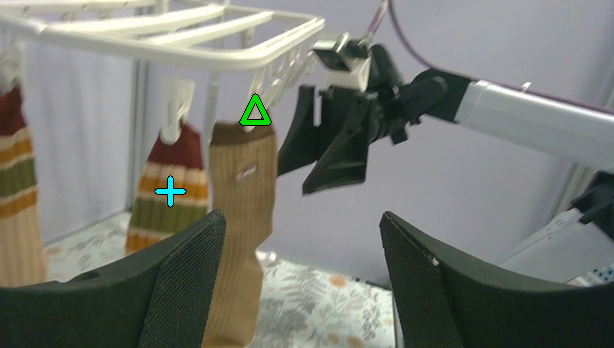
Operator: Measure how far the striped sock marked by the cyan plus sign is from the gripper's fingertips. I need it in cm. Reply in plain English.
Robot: I estimate 16.5 cm.
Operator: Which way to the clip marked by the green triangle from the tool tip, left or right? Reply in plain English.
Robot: left
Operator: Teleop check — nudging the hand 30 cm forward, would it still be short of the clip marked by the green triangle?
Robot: no
